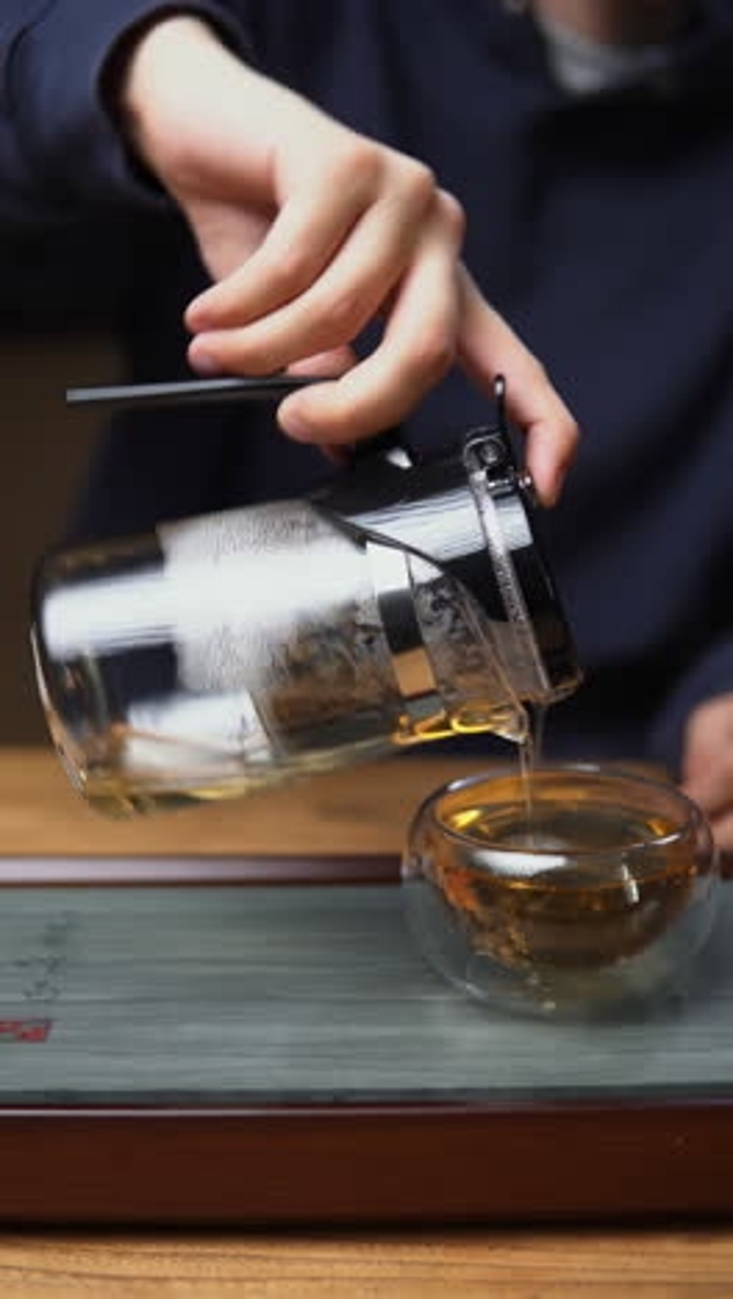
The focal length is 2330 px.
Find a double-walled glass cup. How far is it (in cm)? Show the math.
Pixel: (562, 889)
Edges: (403, 881), (717, 895)
Size in pixels = sqrt((717 - 403)^2 + (895 - 881)^2) = 314 px
Physical size ≈ 7.6 cm
Depth = focal length * physical size / size in pixels = 2330 * 7.6 / 314 = 56.4 cm
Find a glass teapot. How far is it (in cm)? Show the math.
Pixel: (301, 623)
Edges: (40, 689), (540, 562)
Size in pixels = sqrt((540 - 40)^2 + (689 - 562)^2) = 516 px
Physical size ≈ 12.8 cm
Depth = focal length * physical size / size in pixels = 2330 * 12.8 / 516 = 57.8 cm
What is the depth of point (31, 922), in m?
0.64
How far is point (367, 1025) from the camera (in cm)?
57.9
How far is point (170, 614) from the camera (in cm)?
57.5
